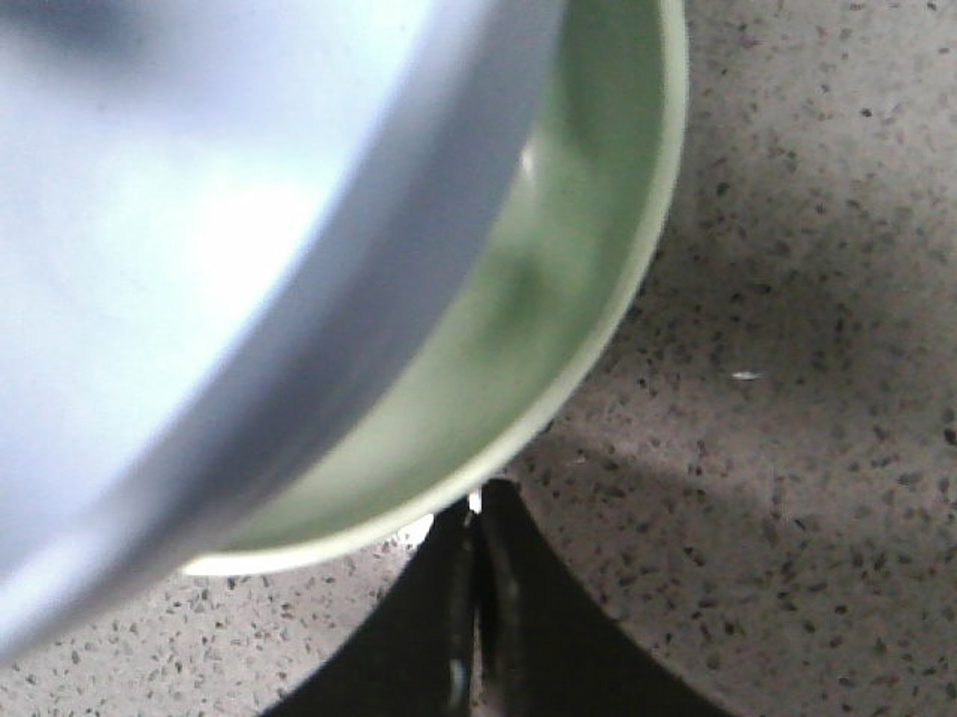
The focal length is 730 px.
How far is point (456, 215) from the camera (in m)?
0.106
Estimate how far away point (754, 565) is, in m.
0.137
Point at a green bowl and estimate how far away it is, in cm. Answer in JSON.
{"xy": [536, 312], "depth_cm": 14.0}
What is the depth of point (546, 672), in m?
0.066
